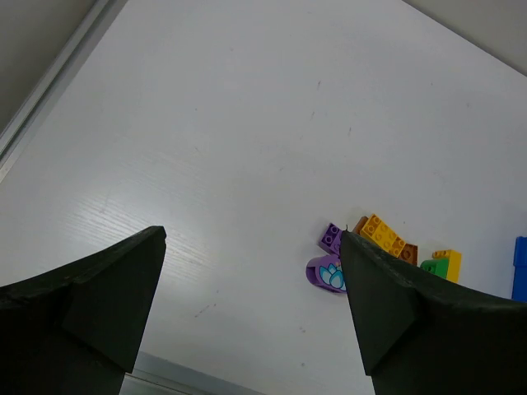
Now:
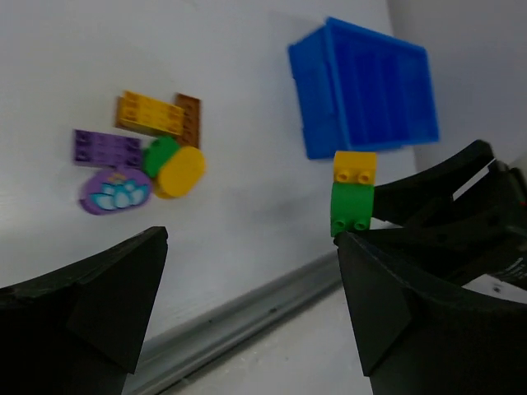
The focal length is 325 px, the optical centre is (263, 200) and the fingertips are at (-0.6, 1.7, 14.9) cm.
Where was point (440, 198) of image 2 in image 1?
out of view
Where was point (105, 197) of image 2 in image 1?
[328, 273]
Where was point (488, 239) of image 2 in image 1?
out of view
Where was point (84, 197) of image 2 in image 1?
[315, 266]
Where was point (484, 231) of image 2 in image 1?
out of view
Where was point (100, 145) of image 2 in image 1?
[340, 239]
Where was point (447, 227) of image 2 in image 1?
out of view
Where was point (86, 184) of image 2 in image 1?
[319, 259]
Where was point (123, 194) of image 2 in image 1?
[338, 278]
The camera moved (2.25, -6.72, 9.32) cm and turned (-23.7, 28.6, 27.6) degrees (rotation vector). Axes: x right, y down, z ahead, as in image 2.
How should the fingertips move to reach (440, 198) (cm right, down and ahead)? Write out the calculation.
Same point in image 1: out of view, so can't triangulate
Depth ≈ 27.3 cm
Right of the camera ≈ 15.1 cm
Down from the camera ≈ -0.1 cm
From the fingertips = (right, down, depth) - fingertips = (15.1, -0.1, 27.3) - (-0.6, 1.7, 14.9) = (15.7, -1.8, 12.4) cm
Between the fingers? no
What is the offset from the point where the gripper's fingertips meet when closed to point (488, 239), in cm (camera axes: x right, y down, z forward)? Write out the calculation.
Same point in image 1: out of view, so can't triangulate
Depth ≈ 19.9 cm
Right of the camera ≈ 14.0 cm
Down from the camera ≈ 2.5 cm
From the fingertips = (right, down, depth) - fingertips = (14.0, 2.5, 19.9) - (-0.6, 1.7, 14.9) = (14.6, 0.8, 5.0) cm
Between the fingers? no
